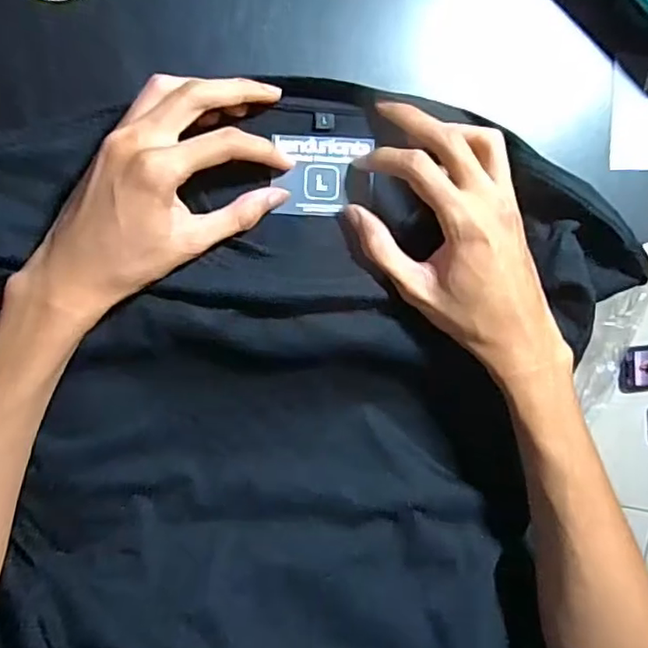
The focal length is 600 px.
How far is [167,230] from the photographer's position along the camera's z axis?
34.2cm

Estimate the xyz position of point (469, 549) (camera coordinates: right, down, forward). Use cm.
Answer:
(10.0, 15.3, 41.2)

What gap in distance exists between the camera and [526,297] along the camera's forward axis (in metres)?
0.362

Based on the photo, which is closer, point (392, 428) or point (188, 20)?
point (188, 20)

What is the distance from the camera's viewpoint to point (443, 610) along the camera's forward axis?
0.399 metres

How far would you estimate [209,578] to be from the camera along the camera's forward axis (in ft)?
1.330

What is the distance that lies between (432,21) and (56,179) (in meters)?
0.262

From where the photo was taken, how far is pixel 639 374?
3.315ft

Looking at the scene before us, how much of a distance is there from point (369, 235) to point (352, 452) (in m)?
0.152

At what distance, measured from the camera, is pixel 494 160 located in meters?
0.354

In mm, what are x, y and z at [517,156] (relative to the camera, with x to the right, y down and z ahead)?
(124, -108, 379)

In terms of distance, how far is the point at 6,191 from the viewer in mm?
367

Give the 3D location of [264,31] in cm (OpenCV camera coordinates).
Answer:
(-3.8, -18.8, 37.9)

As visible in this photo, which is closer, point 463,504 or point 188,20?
point 188,20

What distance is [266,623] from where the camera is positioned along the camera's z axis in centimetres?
39.0

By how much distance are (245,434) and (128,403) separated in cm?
8.3

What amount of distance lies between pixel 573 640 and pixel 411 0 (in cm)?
42.3

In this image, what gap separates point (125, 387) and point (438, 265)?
0.739 ft

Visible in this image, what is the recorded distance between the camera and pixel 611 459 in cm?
100.7

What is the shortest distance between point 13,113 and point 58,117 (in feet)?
0.090
